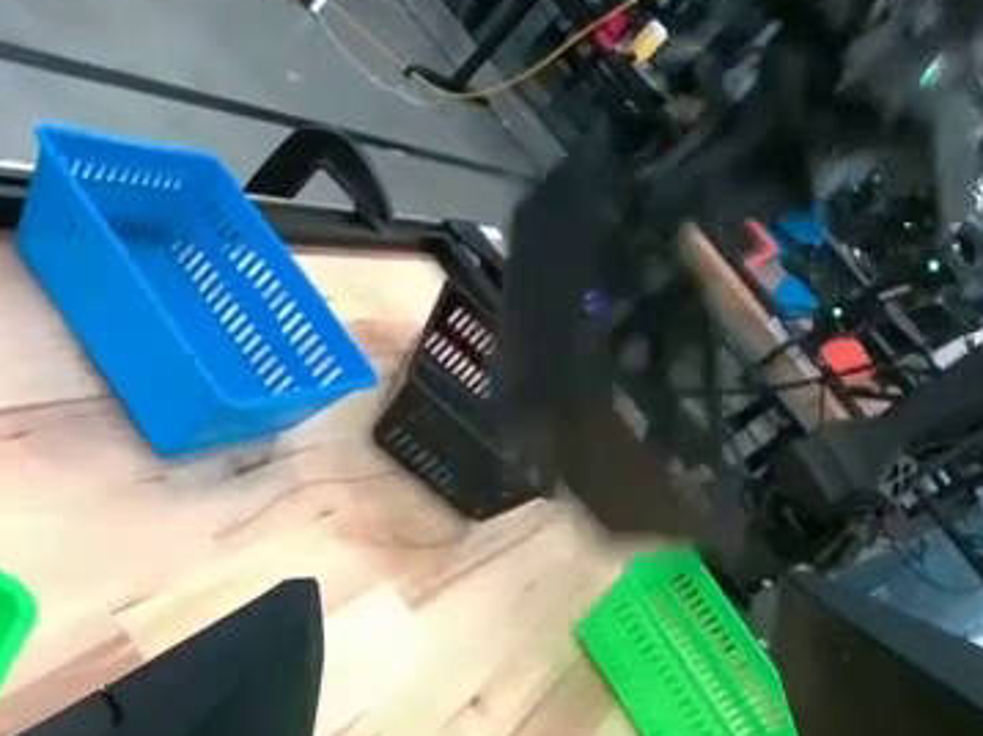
If an object sitting exactly at the photo's centre swapped places with the blue basket at column 163, row 339, which way would the blue basket at column 163, row 339 move, right or left? -> right
Would the green basket at column 682, row 660 be cut away before the middle if you cropped the photo bit by bit from its right side? -> yes
To spot the green basket at column 682, row 660 near the beginning of an edge-to-edge sweep of the photo, should the sweep begin at the left or right edge? -> right
